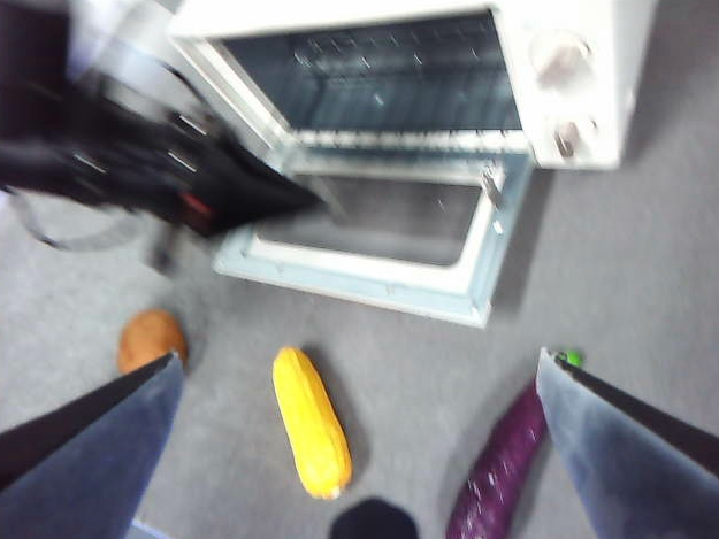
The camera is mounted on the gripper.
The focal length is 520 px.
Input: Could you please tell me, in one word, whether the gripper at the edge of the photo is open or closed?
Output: Open
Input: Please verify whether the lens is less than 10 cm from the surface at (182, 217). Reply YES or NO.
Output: NO
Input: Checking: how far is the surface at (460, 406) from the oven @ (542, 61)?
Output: 26.2 cm
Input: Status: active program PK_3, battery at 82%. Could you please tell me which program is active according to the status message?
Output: The active program is PK_3.
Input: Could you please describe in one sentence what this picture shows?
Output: A wrist-camera view shows a white toaster oven with its door open on a grey surface, with a yellow corn-like item, a purple eggplant and a brown rounded object nearby, and a blurry black robotic device at the left.
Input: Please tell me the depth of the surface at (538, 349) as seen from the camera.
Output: 41.1 cm
